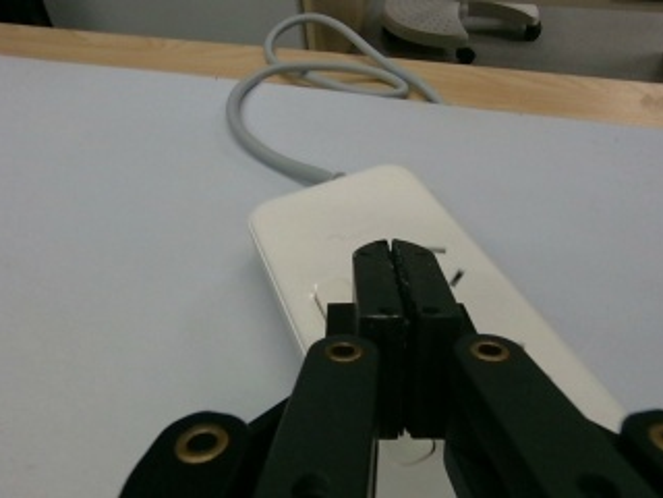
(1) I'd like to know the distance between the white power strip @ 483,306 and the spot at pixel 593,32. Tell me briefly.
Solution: About 198.4 centimetres apart.
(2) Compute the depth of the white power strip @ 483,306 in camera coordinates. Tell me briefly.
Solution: Maybe 13.7 centimetres.
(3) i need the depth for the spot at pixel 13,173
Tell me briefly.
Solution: 25.3 centimetres or so.
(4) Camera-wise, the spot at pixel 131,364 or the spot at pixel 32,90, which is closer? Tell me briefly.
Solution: That would be the spot at pixel 131,364.
